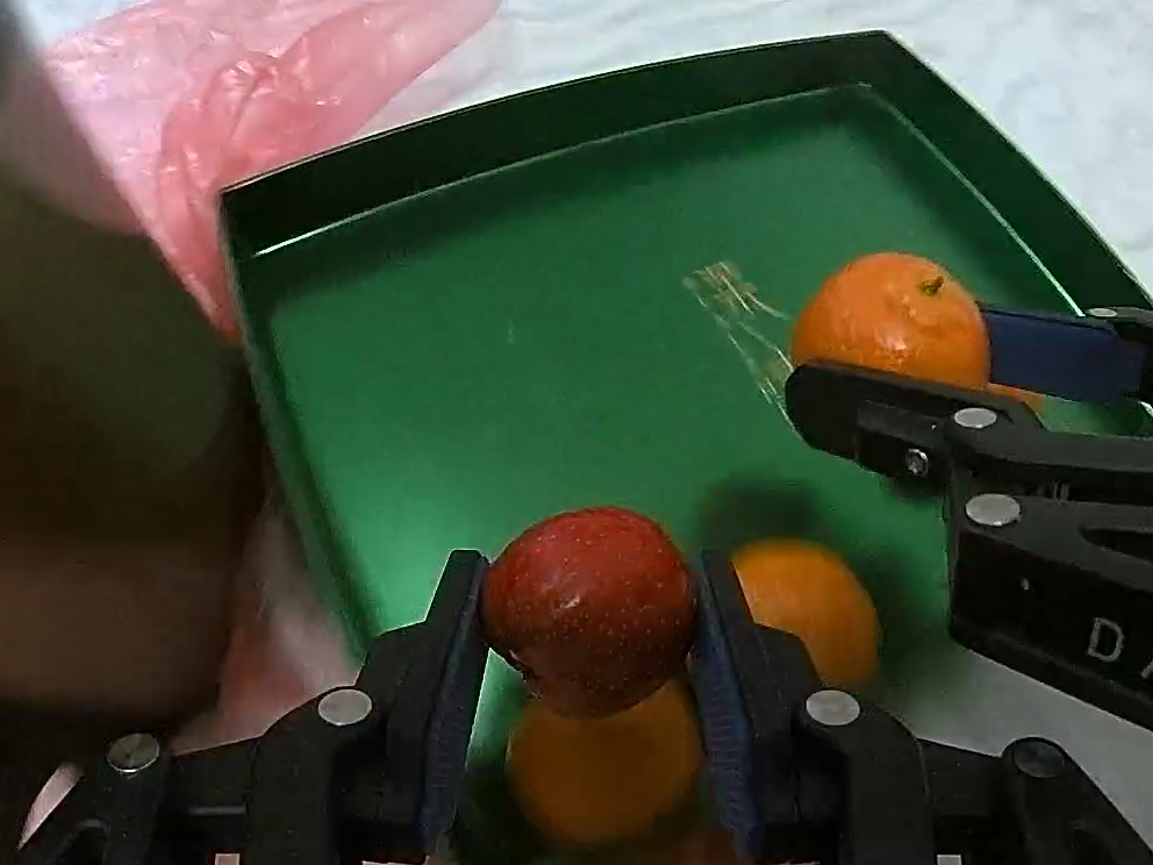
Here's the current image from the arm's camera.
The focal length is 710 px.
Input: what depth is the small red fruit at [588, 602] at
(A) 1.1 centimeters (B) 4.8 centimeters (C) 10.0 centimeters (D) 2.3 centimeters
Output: C
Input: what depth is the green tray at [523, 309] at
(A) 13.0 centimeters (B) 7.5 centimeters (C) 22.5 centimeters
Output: C
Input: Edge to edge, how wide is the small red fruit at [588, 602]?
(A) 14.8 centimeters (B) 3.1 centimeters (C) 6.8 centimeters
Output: B
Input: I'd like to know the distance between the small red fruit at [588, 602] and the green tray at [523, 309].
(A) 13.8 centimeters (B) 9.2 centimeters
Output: A
